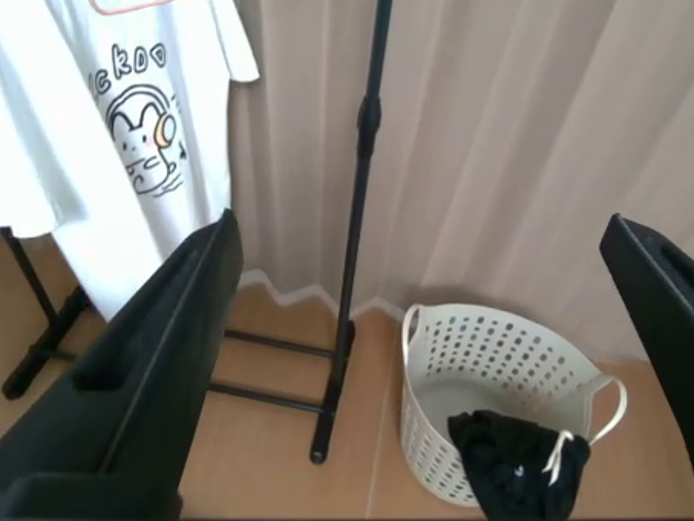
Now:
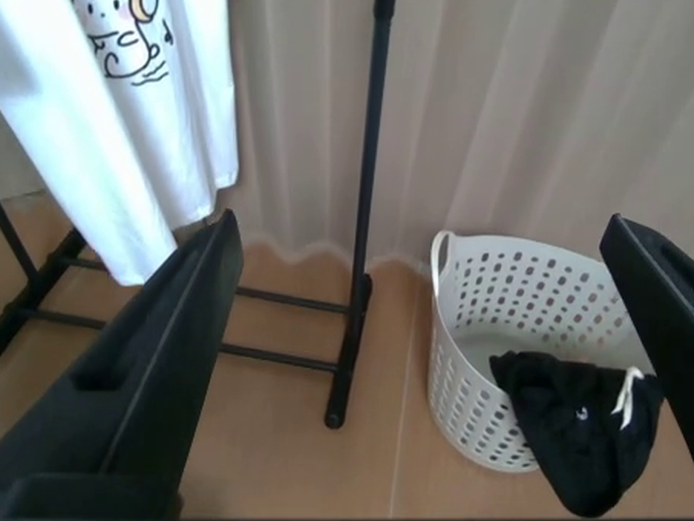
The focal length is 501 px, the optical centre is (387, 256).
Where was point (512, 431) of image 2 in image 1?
[464, 479]
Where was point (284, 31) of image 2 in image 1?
[282, 127]
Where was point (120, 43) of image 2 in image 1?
[145, 167]
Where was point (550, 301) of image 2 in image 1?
[508, 356]
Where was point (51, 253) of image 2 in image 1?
[68, 297]
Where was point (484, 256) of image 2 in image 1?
[452, 319]
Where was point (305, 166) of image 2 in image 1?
[298, 228]
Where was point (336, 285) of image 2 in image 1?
[323, 330]
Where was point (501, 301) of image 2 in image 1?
[467, 353]
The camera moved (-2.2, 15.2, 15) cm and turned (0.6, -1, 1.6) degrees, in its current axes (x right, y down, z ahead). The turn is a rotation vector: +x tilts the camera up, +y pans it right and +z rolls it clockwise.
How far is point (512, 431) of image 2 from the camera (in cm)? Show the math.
Match in image 1: (464, 479)
Lens distortion: small
With the camera's turn undone = (464, 479) rotated by (-0.6, 1, -1.6) degrees = (480, 484)
Shift in y = 484 - 431 = 53 px
Pixels from centre = 484 - 256 = 228 px
Depth = (focal length * move down - pixels from centre * move ahead) / shift = (501 * 15.2 - 228 * 15) / 53 = (7615.2 - 3420) / 53 = 4195.2 / 53 = 79.2 cm
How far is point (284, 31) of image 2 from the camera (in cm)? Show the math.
Match in image 1: (282, 127)
Lens distortion: small
With the camera's turn undone = (282, 127) rotated by (-0.6, 1, -1.6) degrees = (288, 136)
Shift in y = 136 - 31 = 105 px
Pixels from centre = 136 - 256 = -120 px
Depth = (focal length * move down - pixels from centre * move ahead) / shift = (501 * 15.2 - (-120) * 15) / 105 = (7615.2 - (-1800)) / 105 = 9415.2 / 105 = 89.7 cm
